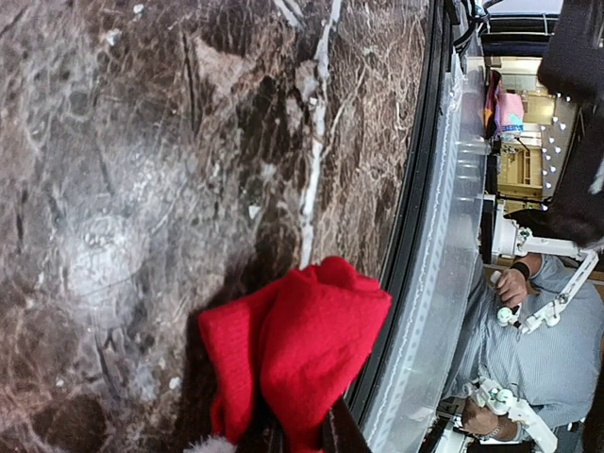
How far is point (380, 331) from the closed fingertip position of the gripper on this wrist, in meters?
0.10

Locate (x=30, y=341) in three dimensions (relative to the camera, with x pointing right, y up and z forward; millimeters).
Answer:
(-46, -20, 41)

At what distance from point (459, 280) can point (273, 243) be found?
15.76 inches

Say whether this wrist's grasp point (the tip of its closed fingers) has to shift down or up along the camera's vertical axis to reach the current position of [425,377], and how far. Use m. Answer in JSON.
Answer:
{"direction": "down", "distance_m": 0.114}

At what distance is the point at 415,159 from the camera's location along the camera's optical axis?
0.619 ft

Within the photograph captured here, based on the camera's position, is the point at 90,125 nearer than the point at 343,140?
Yes

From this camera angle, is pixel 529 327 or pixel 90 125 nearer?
pixel 90 125

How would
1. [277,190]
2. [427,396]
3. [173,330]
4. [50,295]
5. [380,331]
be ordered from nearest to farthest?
1. [50,295]
2. [173,330]
3. [277,190]
4. [380,331]
5. [427,396]

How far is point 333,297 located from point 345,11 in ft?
0.35

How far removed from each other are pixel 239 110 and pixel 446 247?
0.27 m

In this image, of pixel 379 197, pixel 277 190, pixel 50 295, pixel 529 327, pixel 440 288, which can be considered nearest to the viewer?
pixel 50 295

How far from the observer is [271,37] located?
79mm

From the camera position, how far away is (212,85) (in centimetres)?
6.7

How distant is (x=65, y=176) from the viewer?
0.147 ft

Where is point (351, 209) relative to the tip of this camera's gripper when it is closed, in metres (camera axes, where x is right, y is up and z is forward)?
(0.021, 0.059, 0.036)

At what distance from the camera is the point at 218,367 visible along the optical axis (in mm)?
69

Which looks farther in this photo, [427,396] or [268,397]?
[427,396]

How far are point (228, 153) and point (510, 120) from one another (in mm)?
691

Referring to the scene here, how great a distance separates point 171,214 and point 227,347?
0.03 m

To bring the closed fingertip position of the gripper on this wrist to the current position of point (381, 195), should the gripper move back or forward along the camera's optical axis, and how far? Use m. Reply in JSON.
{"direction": "forward", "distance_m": 0.060}

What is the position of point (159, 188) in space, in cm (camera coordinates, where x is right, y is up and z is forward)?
(-2.7, 0.8, 6.0)

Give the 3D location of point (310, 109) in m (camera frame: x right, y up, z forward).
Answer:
(0.005, 0.037, 0.097)

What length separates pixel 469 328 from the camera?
0.74 metres

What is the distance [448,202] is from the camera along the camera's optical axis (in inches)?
10.48

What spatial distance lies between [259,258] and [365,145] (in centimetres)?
7.2

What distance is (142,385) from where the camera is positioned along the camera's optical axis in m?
0.06

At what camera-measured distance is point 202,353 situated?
0.07 metres
